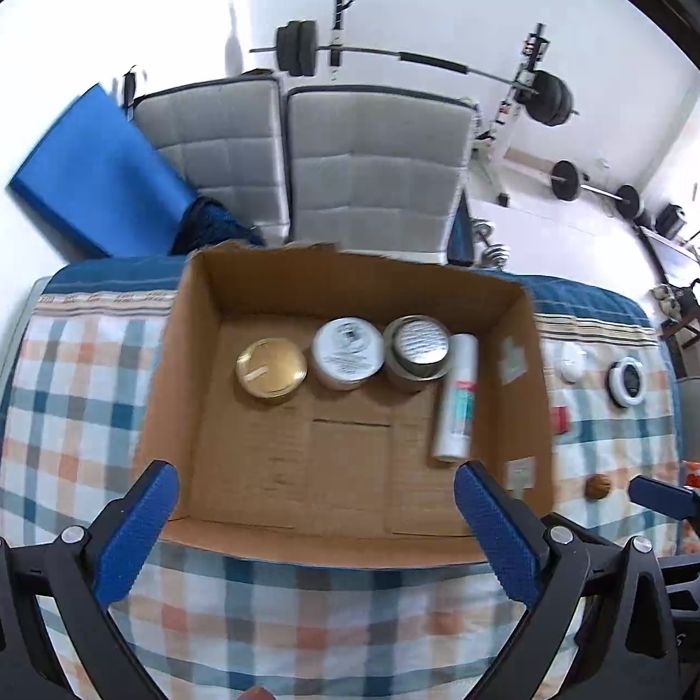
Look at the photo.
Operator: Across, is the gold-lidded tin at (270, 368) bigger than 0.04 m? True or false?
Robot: True
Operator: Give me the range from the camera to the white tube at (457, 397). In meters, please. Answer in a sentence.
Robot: The camera is separated from the white tube at (457, 397) by 0.330 m.
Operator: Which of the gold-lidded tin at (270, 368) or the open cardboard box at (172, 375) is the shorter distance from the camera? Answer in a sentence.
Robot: Looking at the gold-lidded tin at (270, 368) and the open cardboard box at (172, 375), the camera sits closer to the open cardboard box.
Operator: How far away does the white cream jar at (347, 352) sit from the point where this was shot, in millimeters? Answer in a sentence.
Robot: The camera is separated from the white cream jar at (347, 352) by 337 mm.
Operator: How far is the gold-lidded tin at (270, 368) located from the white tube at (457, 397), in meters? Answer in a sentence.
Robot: From the gold-lidded tin at (270, 368) to the white tube at (457, 397) it is 0.197 m.
